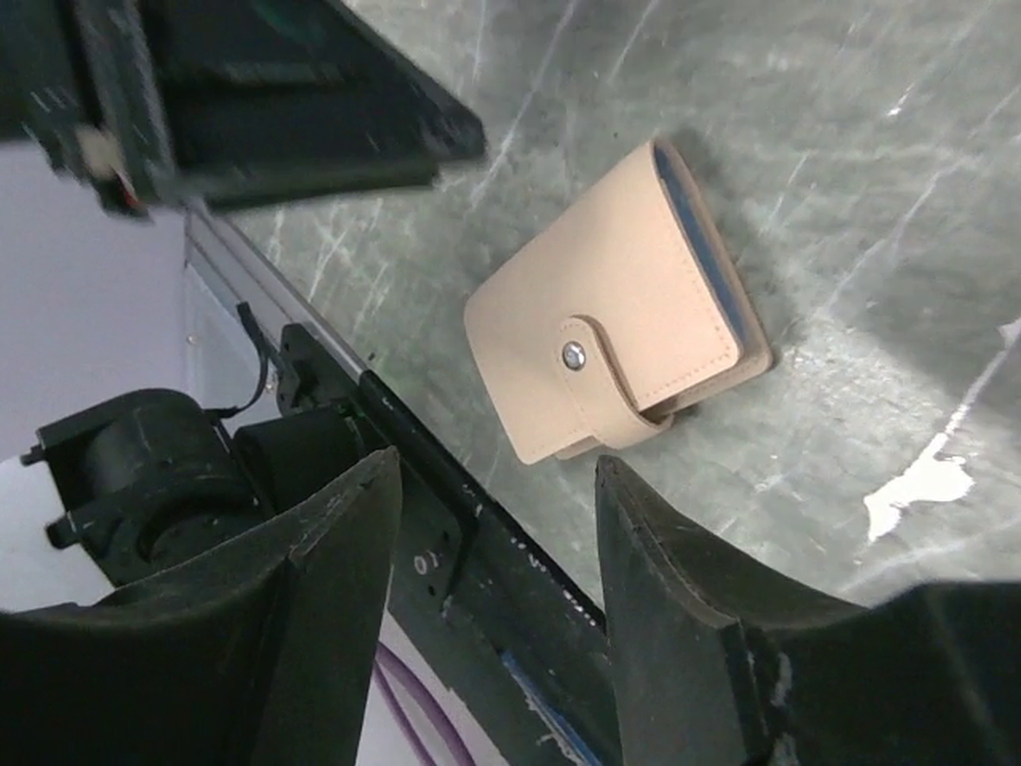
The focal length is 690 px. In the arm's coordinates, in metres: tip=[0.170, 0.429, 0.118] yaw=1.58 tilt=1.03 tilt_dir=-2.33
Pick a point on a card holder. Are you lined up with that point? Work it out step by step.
Card holder: pixel (614, 331)
Where the gripper would land if lowered vertically: (758, 391)
Gap right in the picture ≈ -0.037 m
Gap up in the picture ≈ 0.016 m
Picture right, in the arm's axes = (cos(yaw), sin(yaw)) = (cos(1.58), sin(1.58)) = (-0.009, 1.000)
Picture up, in the arm's axes = (-sin(yaw), cos(yaw)) = (-1.000, -0.009)
Move = gap right × picture right + gap up × picture up = -0.037 × (-0.009, 1.000) + 0.016 × (-1.000, -0.009) = (-0.016, -0.037) m
New position = tip + move = (0.170, 0.429) + (-0.016, -0.037) = (0.154, 0.392) m
Distance to move = √((-0.016)² + (-0.037)²) = 0.040 m
Lined up (within 0.02 m)? 0.040 ≥ 0.02, so no
